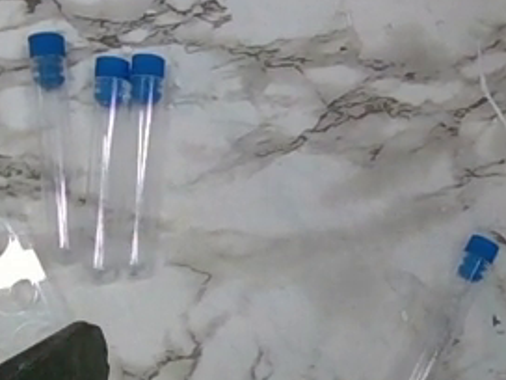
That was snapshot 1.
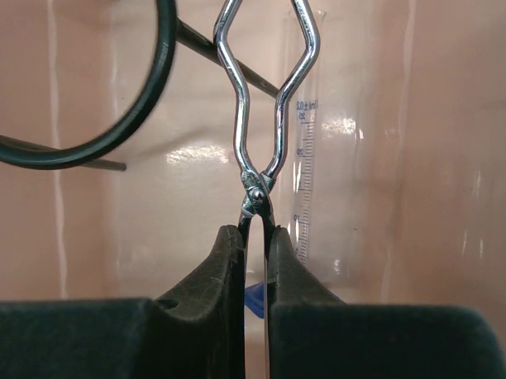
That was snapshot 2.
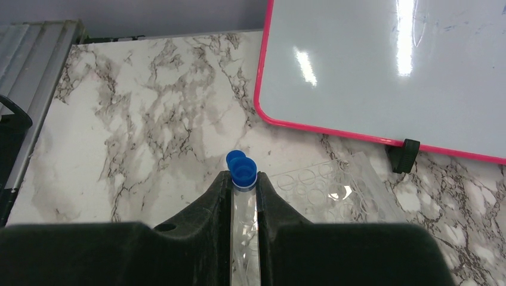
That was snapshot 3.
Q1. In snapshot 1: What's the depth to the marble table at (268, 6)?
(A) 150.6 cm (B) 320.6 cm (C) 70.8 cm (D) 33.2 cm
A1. D

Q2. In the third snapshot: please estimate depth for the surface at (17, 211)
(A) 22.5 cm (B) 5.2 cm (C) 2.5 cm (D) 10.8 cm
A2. A

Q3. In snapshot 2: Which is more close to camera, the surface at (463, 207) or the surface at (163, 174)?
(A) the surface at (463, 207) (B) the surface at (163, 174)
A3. A

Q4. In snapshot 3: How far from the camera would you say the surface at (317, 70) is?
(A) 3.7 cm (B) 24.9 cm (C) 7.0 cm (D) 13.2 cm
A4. B

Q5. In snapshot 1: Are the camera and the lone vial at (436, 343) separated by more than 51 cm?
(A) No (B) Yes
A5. A

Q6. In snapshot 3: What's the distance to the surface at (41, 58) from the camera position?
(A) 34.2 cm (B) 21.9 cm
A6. A

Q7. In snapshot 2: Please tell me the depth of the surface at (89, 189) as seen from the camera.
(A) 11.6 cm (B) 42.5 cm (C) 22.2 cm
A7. C

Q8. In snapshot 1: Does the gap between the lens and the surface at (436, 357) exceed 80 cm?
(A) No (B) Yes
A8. A

